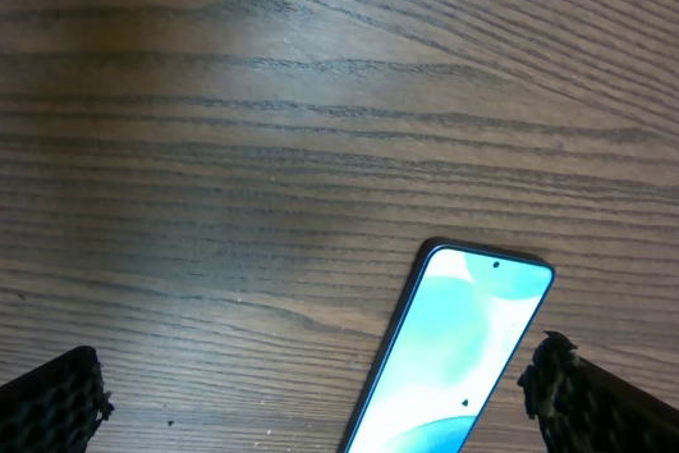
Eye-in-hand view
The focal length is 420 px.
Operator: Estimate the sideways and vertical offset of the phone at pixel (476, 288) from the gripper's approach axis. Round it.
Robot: 9 cm to the right, then 5 cm down
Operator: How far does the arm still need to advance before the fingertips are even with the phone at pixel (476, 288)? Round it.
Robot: Roughly 10 cm
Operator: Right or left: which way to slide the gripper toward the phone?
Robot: Right
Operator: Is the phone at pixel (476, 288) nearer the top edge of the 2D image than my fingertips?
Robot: Yes
